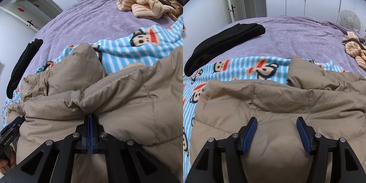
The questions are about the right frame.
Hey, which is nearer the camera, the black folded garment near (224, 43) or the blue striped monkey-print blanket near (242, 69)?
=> The blue striped monkey-print blanket.
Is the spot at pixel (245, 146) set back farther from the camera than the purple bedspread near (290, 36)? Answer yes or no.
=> No.
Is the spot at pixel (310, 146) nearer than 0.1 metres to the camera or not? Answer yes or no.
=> Yes.
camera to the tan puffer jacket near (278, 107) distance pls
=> 12.3 centimetres.
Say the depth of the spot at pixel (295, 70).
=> 15.1 centimetres.
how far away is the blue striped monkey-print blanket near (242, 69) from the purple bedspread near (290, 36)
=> 30.9 centimetres.
